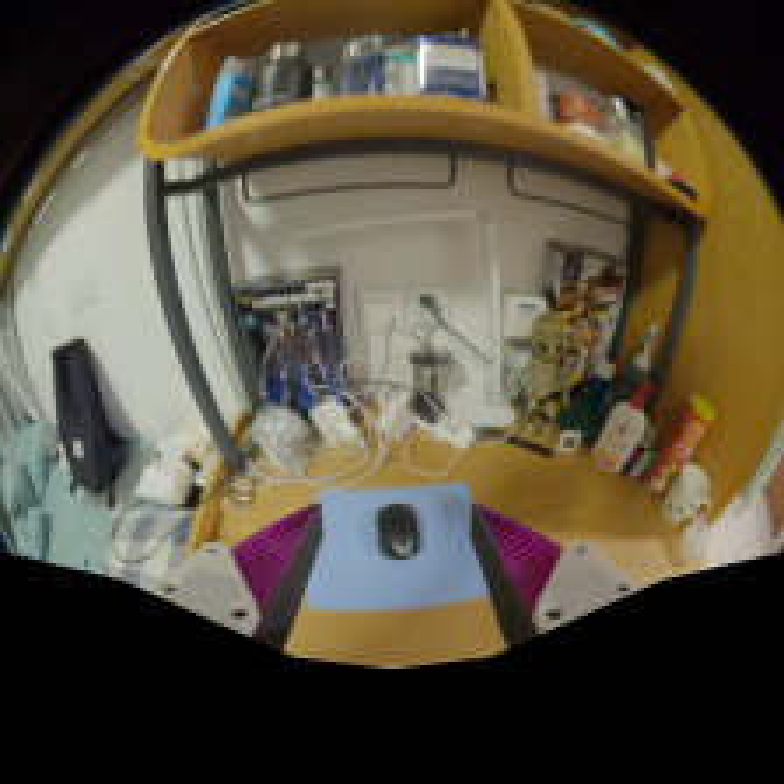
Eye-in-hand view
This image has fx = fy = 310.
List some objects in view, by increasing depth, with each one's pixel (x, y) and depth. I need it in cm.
blue mouse pad: [348, 572]; 38.5 cm
black computer mouse: [397, 526]; 40.0 cm
white power adapter: [397, 418]; 55.2 cm
gold robot figurine: [554, 365]; 55.4 cm
white power adapter: [334, 425]; 56.7 cm
metal cup: [428, 365]; 57.7 cm

